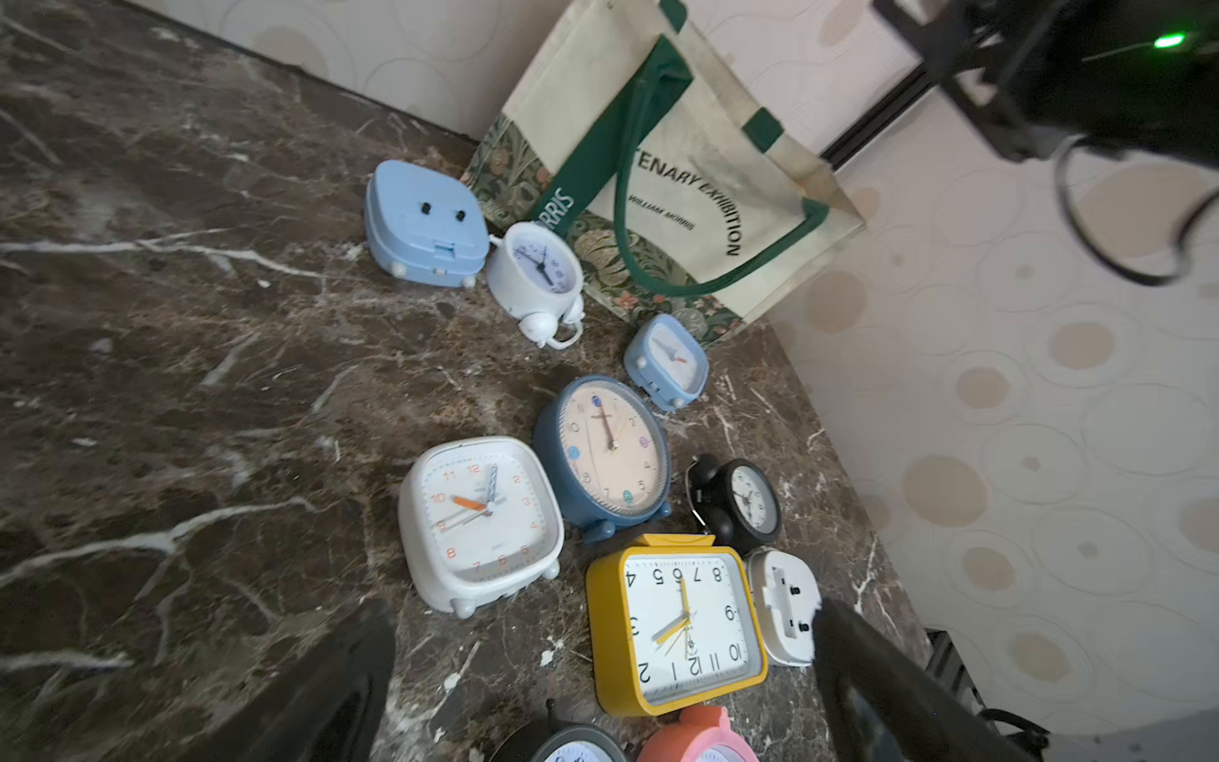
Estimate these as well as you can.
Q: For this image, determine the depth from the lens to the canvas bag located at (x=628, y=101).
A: 0.328 m from the camera.
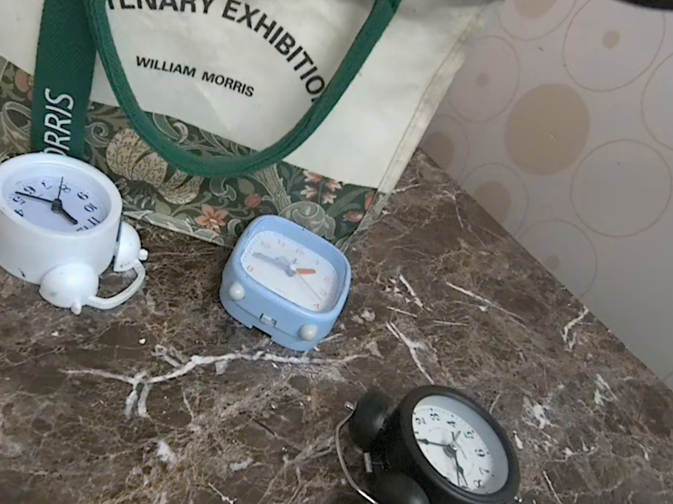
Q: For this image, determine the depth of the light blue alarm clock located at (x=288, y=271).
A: 0.426 m from the camera.
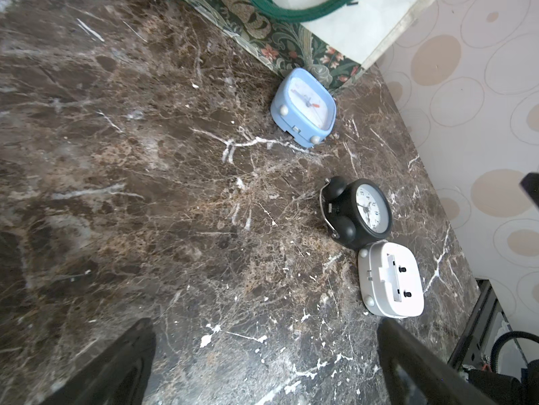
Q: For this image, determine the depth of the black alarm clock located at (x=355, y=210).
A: 0.283 m from the camera.
